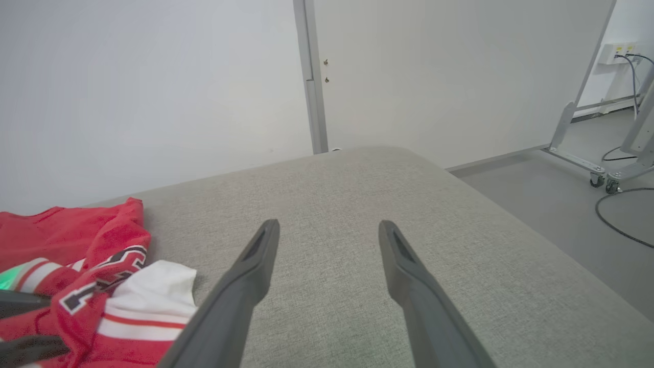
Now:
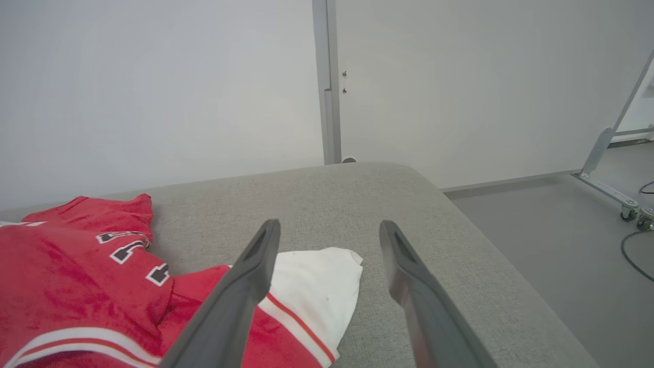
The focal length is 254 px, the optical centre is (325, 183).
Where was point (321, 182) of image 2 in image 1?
[323, 167]
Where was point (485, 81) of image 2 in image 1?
[459, 64]
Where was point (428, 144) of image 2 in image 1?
[411, 129]
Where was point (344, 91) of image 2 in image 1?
[327, 80]
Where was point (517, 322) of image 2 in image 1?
[553, 271]
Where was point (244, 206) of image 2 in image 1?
[248, 197]
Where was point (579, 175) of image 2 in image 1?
[548, 149]
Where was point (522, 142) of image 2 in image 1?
[496, 122]
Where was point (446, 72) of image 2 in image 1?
[424, 57]
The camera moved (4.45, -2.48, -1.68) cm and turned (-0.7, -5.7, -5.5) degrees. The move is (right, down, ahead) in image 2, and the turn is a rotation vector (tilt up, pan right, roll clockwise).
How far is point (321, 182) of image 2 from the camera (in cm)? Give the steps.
Match in image 1: (323, 167)
Lens distortion: small
Corrected for the turn = (323, 167) rotated by (0.7, 5.7, 5.5) degrees = (350, 165)
Shift in x = 350 - 321 = 29 px
Pixels from centre = 350 - 325 = 25 px
Depth = (focal length * move right - pixels from centre * move ahead) / shift = (254 * 4.45 - 25 * (-1.68)) / 29 = (1130.3 - (-42)) / 29 = 1172.3 / 29 = 40.4 cm
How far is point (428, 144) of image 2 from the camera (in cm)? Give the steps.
Match in image 1: (411, 129)
Lens distortion: small
Corrected for the turn = (411, 129) rotated by (0.7, 5.7, 5.5) degrees = (446, 134)
Shift in x = 446 - 428 = 18 px
Pixels from centre = 446 - 325 = 121 px
Depth = (focal length * move right - pixels from centre * move ahead) / shift = (254 * 4.45 - 121 * (-1.68)) / 18 = (1130.3 - (-203.28)) / 18 = 1333.58 / 18 = 74.1 cm
